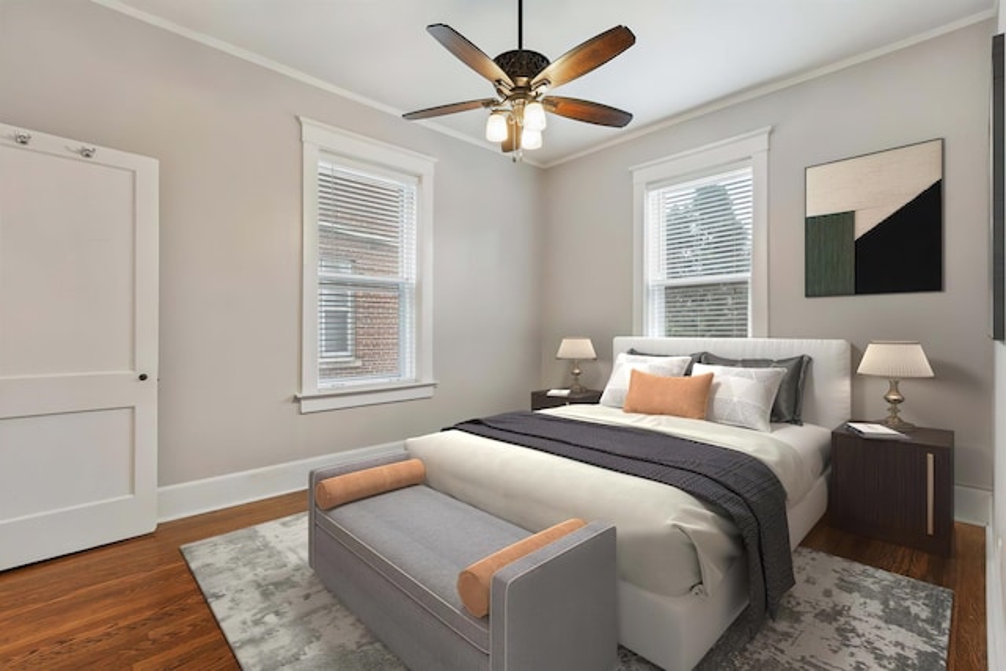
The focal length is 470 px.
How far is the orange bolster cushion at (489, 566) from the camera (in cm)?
131.2
